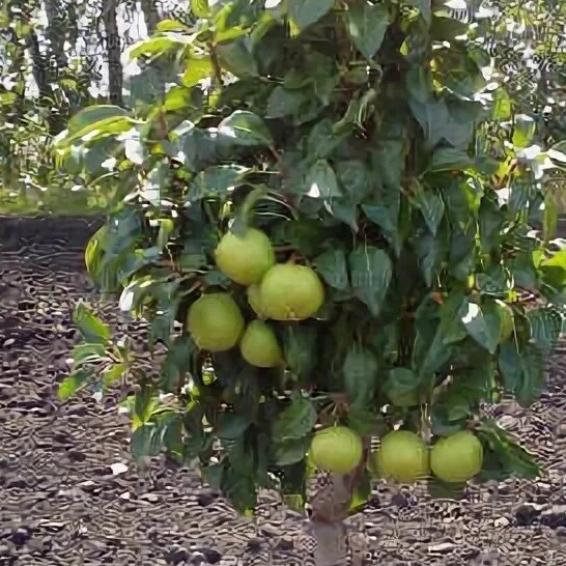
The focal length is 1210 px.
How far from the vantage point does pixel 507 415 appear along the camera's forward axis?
5.01 metres

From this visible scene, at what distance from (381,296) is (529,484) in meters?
2.66

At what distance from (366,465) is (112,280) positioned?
61 cm

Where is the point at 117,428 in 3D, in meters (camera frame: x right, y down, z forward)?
(-0.68, 0.60, 5.00)

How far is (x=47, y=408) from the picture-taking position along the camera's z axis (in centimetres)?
525

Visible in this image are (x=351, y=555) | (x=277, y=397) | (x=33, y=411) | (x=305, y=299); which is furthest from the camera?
(x=33, y=411)

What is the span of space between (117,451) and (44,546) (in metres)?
0.87

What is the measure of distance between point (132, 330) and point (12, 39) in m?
3.65

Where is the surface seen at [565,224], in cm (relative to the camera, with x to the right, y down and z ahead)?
(200, -41, 850)

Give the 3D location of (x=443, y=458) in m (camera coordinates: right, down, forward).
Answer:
(0.27, 0.29, 2.02)

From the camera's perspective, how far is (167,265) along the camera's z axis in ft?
6.66

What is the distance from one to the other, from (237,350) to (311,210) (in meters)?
0.37

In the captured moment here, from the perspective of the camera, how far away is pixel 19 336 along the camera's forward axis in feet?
20.7

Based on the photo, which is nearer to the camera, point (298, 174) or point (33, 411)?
point (298, 174)

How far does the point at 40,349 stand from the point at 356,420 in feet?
14.0

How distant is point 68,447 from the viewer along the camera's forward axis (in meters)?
4.79

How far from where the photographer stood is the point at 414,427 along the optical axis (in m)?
2.11

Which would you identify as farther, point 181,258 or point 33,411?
point 33,411

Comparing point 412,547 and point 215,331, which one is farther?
point 412,547

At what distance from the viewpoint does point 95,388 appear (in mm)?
2310

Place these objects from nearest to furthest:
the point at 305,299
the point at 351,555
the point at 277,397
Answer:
the point at 305,299, the point at 277,397, the point at 351,555

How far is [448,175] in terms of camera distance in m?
2.00

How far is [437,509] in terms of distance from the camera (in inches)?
163
